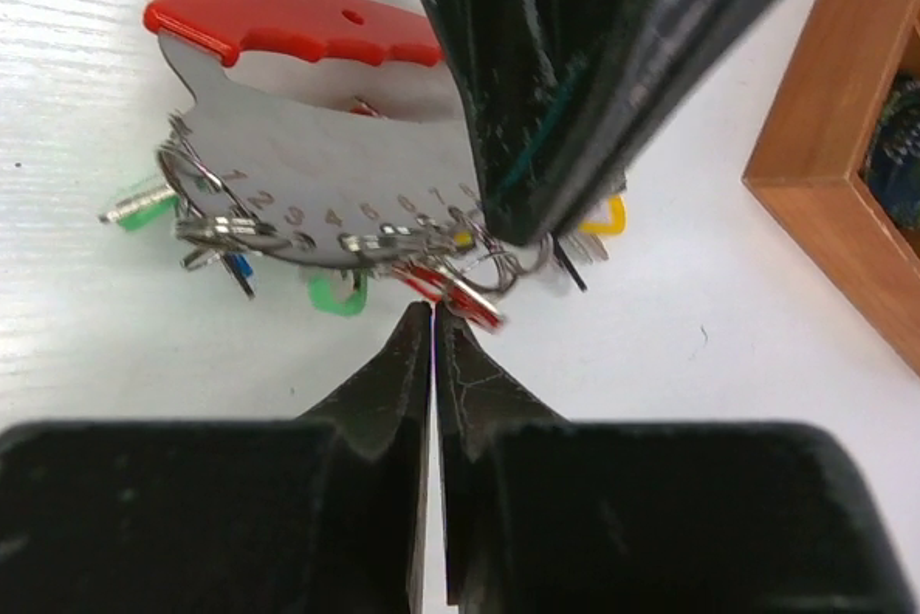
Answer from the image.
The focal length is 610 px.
(1) Would the red curved handle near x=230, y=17 be on the left or right hand side of a person facing the camera head-on? Format: JSON
Solution: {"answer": "right"}
(2) With the gripper at the image centre, which of its sides is more likely to bump the red curved handle, left or right? Format: JSON
Solution: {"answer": "left"}
